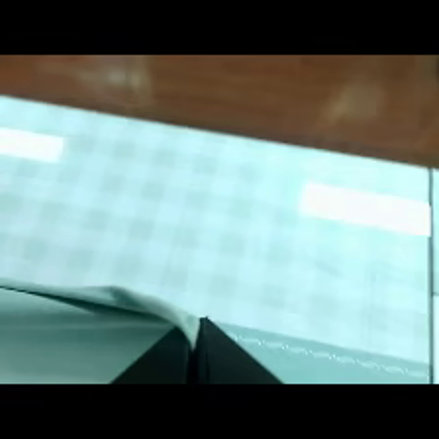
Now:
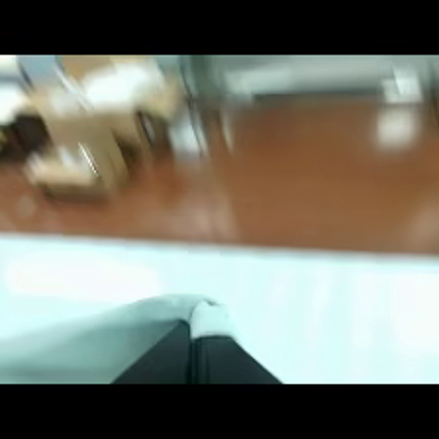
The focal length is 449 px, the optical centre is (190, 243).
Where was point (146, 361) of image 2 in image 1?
on the gripper
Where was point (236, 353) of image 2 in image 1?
on the gripper
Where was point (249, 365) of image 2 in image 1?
on the gripper
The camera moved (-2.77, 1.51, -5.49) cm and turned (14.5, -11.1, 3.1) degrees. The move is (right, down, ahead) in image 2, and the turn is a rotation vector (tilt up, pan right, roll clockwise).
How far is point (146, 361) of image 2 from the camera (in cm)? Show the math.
In image 1: it moves with the camera, so can't triangulate
Depth by eye: about 14.5 cm
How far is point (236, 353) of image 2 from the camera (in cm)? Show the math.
In image 1: it moves with the camera, so can't triangulate
Depth by eye: about 15.2 cm
